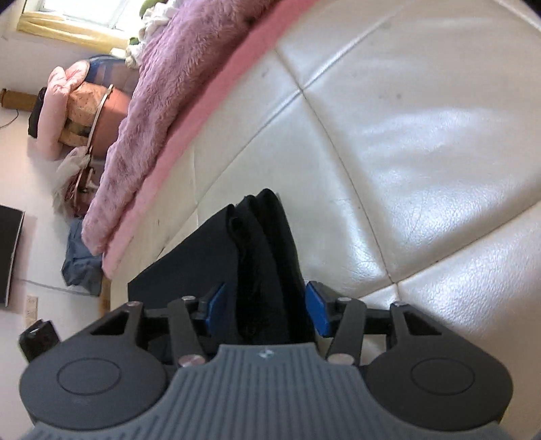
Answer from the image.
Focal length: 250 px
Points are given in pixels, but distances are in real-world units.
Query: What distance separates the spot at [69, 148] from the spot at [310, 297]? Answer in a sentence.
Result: The distance is about 252.7 cm.
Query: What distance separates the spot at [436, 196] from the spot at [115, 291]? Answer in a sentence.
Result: The distance is about 94.7 cm.
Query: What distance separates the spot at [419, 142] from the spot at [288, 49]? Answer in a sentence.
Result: The distance is about 20.7 cm.
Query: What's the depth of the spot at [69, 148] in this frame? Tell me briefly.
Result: Depth: 168.9 cm.
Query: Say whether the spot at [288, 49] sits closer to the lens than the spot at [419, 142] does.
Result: No.
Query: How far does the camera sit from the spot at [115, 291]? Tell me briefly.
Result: 76.8 cm.
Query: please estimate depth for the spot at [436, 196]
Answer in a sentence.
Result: It's 10.7 cm away.
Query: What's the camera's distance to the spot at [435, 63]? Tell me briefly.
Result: Approximately 10.8 cm.
